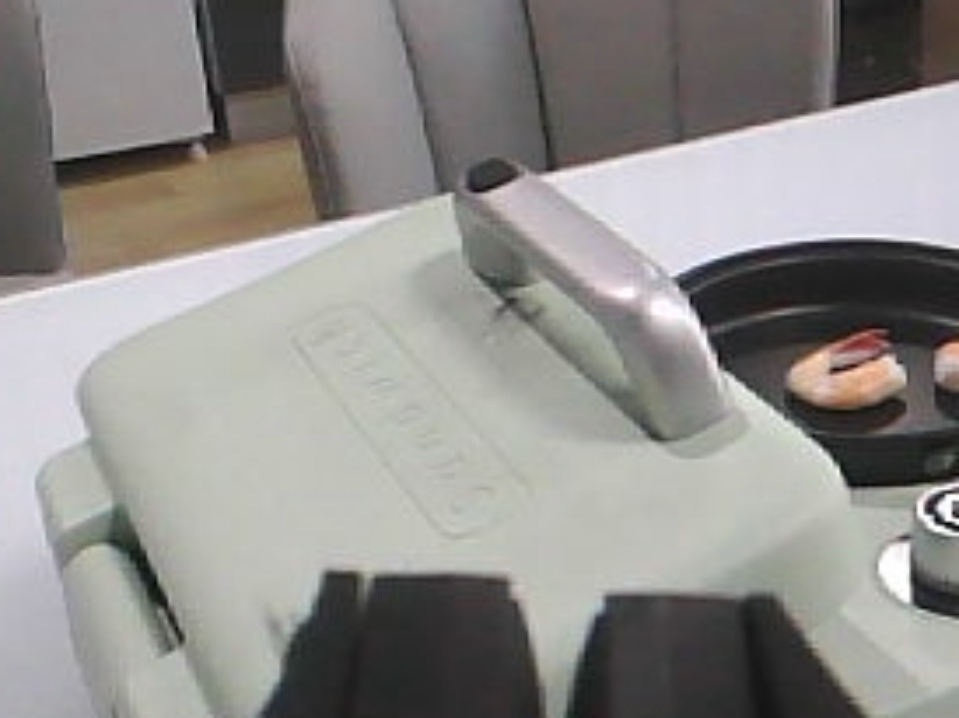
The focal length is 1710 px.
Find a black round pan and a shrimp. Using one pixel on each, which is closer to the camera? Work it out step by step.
Black round pan: at (789, 299), depth ≈ 68.1 cm
Shrimp: at (852, 376), depth ≈ 61.0 cm
Comparison: 61.0 < 68.1
Answer: shrimp
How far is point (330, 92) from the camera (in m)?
1.34
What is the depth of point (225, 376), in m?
0.54
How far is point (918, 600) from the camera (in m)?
0.49
